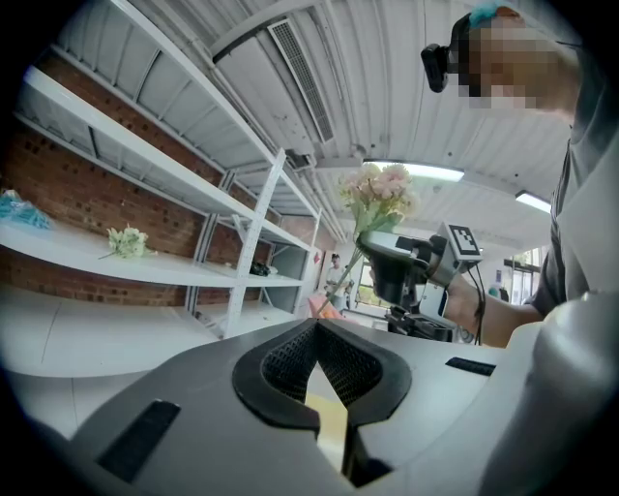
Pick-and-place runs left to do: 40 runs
At what distance from the camera does the bouquet at (379,194) appear in m? Number only.
0.23
How far away does pixel (386,171) sit from the point where this was shot in m? Number only.
0.23
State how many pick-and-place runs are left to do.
There are 40 runs left to do.
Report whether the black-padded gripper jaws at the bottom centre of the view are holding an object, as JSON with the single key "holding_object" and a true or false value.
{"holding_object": false}
Identify the one closer to the camera: pixel (305,187) or pixel (357,206).
pixel (357,206)
What is the distance between the camera and pixel (269,302) in m? Number only.
1.85
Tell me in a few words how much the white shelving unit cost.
Can't tell from the photo.
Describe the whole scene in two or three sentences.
A fisheye view looks past a gripper with black textured pads into a bright room with a white corrugated ceiling. White shelves stand against a brick wall on the left, with a pale bunch of flowers lying on one of them. On the right, a person wearing a head-mounted device has an arm extended near a black handheld device and an upright bunch of pink and cream flowers.
